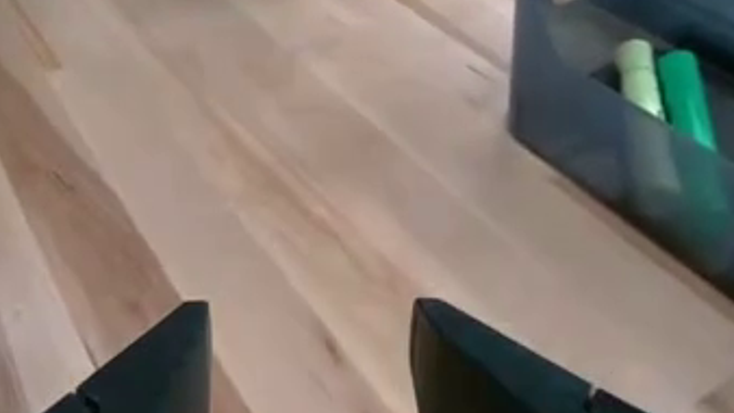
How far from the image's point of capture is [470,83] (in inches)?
15.99

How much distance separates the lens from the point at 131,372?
77 mm

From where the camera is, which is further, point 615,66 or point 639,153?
point 615,66

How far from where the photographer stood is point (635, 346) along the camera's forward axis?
0.942ft

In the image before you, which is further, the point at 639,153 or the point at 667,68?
the point at 667,68

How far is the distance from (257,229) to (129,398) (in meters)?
0.251

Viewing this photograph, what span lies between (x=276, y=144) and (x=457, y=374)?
0.285 m

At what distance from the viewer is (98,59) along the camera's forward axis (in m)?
0.413

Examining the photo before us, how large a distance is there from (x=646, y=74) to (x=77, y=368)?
307 mm

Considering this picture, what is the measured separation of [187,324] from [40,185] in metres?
0.279

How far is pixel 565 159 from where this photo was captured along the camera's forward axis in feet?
1.146

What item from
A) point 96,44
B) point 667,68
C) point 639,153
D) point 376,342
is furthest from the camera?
point 96,44

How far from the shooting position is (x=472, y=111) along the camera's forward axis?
0.388m

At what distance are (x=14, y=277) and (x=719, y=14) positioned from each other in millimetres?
380

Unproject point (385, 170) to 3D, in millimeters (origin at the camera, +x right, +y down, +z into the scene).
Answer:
(8, -17, 352)

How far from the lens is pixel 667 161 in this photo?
30.0 centimetres

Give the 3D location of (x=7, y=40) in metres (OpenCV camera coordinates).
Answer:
(-0.232, -0.108, 0.426)

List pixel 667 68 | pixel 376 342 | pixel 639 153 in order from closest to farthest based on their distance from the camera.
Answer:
pixel 376 342 → pixel 639 153 → pixel 667 68

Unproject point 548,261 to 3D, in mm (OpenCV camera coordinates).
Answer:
(75, 24, 316)

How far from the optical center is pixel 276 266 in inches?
12.00

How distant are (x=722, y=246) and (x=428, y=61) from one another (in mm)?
185

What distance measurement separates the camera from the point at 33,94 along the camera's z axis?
38.7 centimetres

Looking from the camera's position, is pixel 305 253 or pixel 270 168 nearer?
pixel 305 253
